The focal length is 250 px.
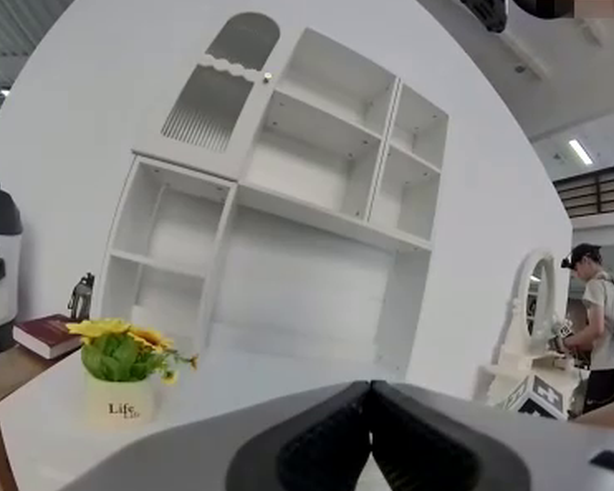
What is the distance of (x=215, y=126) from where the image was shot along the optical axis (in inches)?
26.23

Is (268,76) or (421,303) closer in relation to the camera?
(268,76)

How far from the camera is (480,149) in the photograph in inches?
48.86

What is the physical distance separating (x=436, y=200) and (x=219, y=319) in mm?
936

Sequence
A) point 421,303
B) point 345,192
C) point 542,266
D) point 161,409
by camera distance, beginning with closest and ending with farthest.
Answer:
point 161,409, point 421,303, point 345,192, point 542,266

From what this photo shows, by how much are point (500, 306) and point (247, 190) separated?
1.522 metres

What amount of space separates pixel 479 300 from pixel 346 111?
3.980 ft

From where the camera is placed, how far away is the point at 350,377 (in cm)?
77.1

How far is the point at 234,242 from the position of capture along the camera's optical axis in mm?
949

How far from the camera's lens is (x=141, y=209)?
28.18 inches

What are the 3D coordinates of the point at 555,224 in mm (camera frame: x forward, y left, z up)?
(1428, -2015, 219)

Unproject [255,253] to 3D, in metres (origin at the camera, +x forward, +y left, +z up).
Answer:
(0.963, 0.195, -0.030)

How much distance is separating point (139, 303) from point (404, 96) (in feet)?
4.279

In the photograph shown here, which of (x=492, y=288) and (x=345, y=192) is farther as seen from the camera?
(x=492, y=288)

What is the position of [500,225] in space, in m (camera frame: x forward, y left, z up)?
(1.235, -1.170, 0.141)

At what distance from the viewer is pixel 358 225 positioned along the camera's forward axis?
789mm

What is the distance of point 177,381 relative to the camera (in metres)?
0.533

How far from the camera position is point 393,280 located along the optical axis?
40.51 inches

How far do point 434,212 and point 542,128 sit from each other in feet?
17.944

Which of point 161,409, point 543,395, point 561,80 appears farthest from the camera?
point 561,80

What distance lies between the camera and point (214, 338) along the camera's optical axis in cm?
85.6

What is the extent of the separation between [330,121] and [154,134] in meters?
0.530

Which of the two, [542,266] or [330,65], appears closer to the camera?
[330,65]
